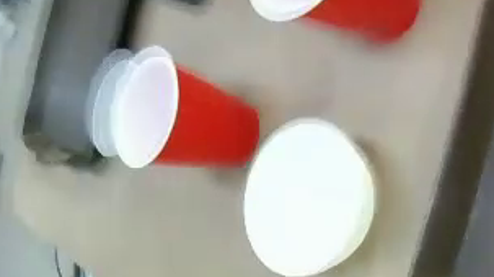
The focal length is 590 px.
Q: Give me the range from the camera to the red cup located at 173,119. [centimetres] Number only.
A: 46.5
Q: The red cup located at 173,119 — how long is it in centimetres? Number only.
A: 12.8
Q: Ignore everything else; how wide is the red cup located at 173,119 in centimetres? Number only.
A: 8.1
